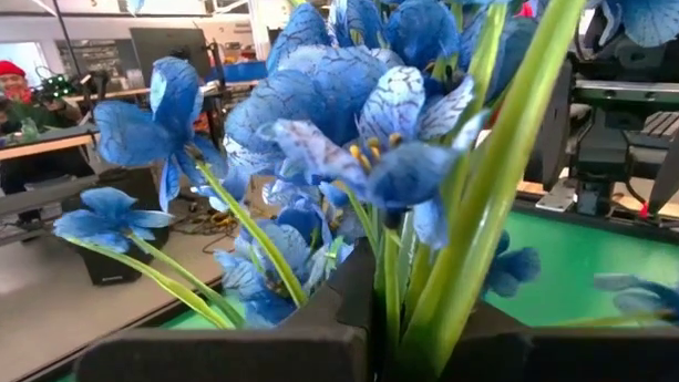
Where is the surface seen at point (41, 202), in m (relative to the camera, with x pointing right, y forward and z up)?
(-1.899, 2.312, -0.071)

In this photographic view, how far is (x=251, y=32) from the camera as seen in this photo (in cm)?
556.5

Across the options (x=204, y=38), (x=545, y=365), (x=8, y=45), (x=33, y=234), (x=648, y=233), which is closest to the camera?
(x=545, y=365)

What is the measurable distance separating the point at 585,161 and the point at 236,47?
577.6 cm

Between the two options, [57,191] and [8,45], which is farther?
[8,45]

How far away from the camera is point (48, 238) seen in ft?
9.070

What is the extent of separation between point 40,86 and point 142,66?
26.23 inches

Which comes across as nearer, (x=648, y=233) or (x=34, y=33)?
(x=648, y=233)

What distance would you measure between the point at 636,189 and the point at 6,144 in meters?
3.068

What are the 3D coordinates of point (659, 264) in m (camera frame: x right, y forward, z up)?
(0.451, 0.488, -0.103)

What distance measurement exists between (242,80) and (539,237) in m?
3.884

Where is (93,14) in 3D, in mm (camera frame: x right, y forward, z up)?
(-3135, 4611, 2246)

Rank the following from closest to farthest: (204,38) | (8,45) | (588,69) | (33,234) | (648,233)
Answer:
(588,69), (648,233), (33,234), (204,38), (8,45)

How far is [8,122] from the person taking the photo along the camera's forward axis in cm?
239.4

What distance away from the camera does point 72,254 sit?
2.579 metres

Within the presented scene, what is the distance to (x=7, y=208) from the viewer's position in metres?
2.227

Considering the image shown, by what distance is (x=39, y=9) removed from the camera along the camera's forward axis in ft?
13.714

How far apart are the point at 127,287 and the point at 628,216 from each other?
93.20 inches

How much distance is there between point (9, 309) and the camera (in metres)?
2.026

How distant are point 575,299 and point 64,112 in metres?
3.321

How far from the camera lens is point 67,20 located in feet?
14.697

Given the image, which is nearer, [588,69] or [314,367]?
[314,367]

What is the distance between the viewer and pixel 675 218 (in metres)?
0.567
